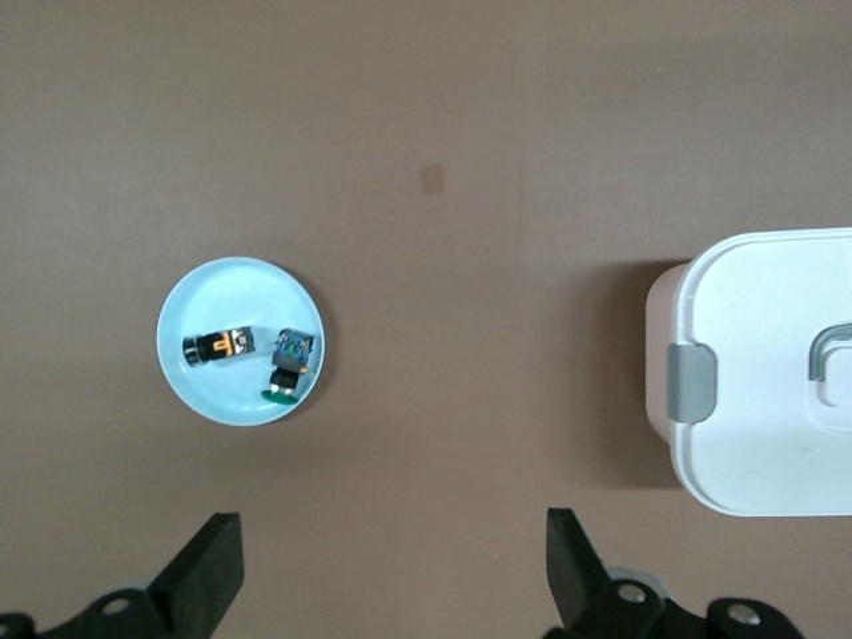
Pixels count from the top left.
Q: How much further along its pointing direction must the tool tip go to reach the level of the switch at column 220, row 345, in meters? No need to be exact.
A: About 0.39 meters, forward only.
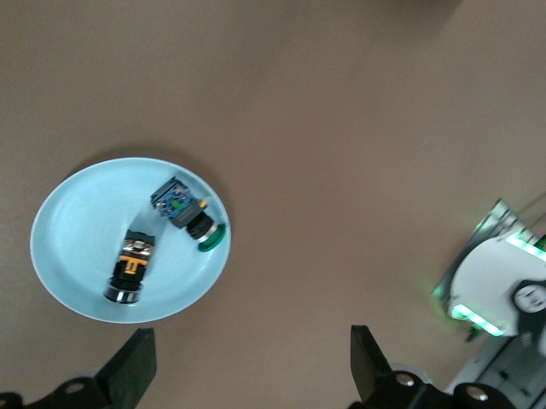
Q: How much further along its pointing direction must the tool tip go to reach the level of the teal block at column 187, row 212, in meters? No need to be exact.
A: About 0.17 meters, forward only.
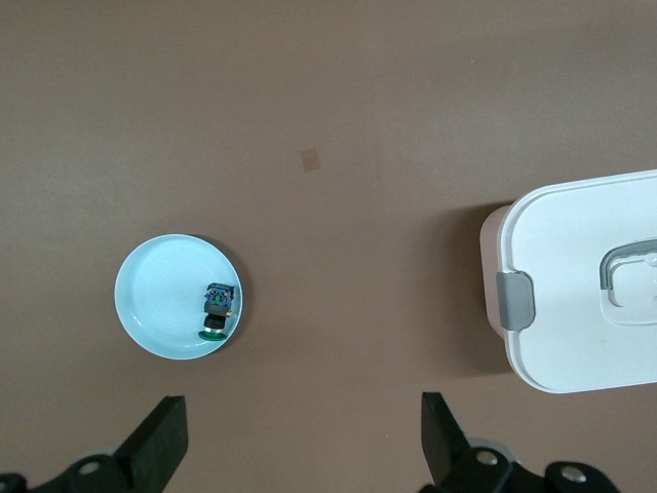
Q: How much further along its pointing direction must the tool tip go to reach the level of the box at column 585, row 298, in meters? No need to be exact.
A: About 0.27 meters, forward only.
